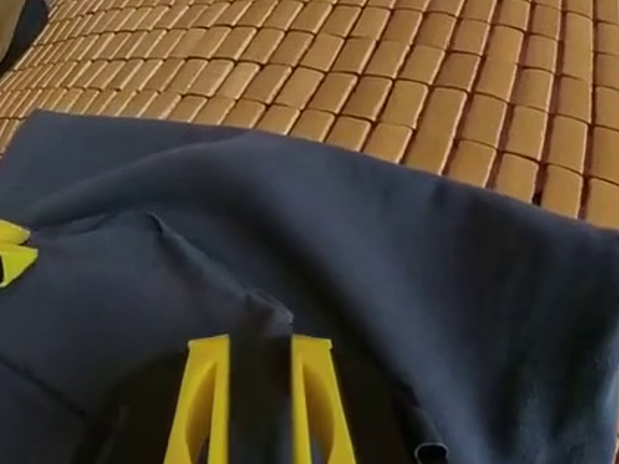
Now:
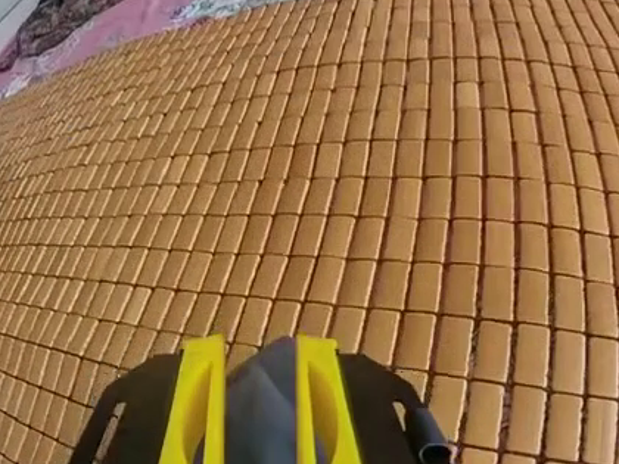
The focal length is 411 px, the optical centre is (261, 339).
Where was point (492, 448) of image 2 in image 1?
out of view
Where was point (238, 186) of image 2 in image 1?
out of view
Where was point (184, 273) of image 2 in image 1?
[308, 51]
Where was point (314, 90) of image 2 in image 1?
out of view
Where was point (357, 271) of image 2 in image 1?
[534, 78]
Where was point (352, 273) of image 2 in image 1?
[529, 78]
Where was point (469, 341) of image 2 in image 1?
out of view
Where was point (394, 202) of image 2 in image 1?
[567, 31]
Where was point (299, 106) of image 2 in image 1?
out of view
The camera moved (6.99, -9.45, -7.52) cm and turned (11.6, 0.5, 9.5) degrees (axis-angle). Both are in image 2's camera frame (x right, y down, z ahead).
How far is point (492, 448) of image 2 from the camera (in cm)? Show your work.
In image 1: out of view, so can't triangulate
Depth by eye: about 21.5 cm
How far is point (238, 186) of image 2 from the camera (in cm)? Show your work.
In image 1: out of view, so can't triangulate
Depth by eye: about 38.3 cm
